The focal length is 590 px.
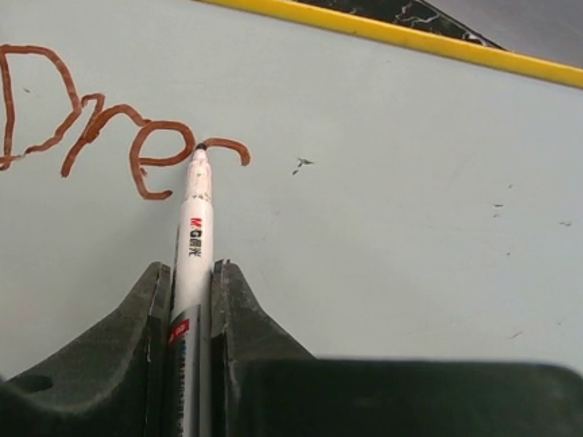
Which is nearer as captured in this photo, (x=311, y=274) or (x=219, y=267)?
(x=219, y=267)

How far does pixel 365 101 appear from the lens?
19.4cm

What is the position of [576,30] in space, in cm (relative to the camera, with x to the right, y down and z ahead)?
(25.8, -17.2, 56.1)

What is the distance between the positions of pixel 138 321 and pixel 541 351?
190 millimetres

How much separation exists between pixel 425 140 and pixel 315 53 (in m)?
0.048

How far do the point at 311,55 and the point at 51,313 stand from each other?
13.3 cm

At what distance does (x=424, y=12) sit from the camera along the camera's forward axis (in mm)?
573

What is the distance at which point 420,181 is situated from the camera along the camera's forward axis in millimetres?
208

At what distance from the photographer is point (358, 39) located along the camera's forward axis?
185 mm

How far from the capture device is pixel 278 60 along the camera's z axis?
0.607ft

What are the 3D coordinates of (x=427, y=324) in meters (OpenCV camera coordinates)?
(0.051, 0.040, 0.230)

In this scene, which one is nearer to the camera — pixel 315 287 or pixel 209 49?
pixel 209 49

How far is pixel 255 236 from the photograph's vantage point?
21.0 centimetres

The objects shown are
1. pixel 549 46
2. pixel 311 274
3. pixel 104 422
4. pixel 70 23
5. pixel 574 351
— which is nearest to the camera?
pixel 104 422

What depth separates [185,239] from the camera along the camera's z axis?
0.148 m

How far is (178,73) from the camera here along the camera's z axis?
0.601 ft

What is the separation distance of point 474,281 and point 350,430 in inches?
8.00

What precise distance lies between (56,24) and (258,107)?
6.8 centimetres

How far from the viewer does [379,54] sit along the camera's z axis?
0.618 ft

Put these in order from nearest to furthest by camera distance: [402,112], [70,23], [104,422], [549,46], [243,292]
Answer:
[104,422] < [243,292] < [70,23] < [402,112] < [549,46]

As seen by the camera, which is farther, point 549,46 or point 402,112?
point 549,46

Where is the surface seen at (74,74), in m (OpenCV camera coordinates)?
(-0.070, -0.046, 0.180)

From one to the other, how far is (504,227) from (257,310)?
13.7 centimetres
